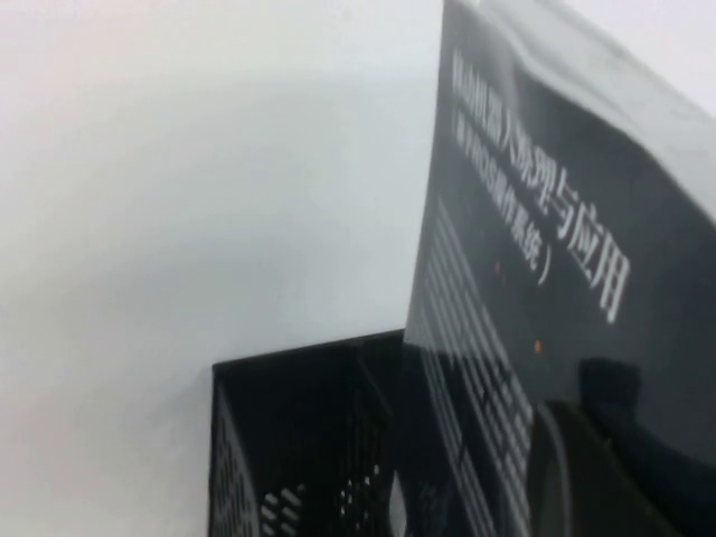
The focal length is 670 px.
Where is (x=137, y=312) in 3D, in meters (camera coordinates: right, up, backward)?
(-0.120, -0.019, -0.375)

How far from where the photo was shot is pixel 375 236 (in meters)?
0.413

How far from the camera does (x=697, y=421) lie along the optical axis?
0.283 feet

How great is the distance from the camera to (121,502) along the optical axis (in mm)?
457

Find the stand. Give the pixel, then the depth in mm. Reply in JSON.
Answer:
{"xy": [290, 446], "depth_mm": 458}

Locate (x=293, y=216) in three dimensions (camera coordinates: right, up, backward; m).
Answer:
(-0.034, 0.035, -0.382)

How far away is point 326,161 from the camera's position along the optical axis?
1.222 ft

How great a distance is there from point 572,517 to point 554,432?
2.4cm

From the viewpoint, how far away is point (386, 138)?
14.95 inches

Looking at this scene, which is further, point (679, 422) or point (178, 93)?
point (178, 93)

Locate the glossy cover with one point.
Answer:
(561,225)

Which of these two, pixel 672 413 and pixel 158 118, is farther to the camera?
pixel 158 118

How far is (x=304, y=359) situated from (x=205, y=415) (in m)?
0.078

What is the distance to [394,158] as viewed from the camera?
389mm

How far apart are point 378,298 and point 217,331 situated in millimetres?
106

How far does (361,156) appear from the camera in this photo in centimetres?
38.0

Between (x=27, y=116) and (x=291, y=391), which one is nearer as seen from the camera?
(x=27, y=116)

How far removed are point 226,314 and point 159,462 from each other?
4.93 inches

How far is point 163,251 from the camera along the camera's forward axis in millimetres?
362
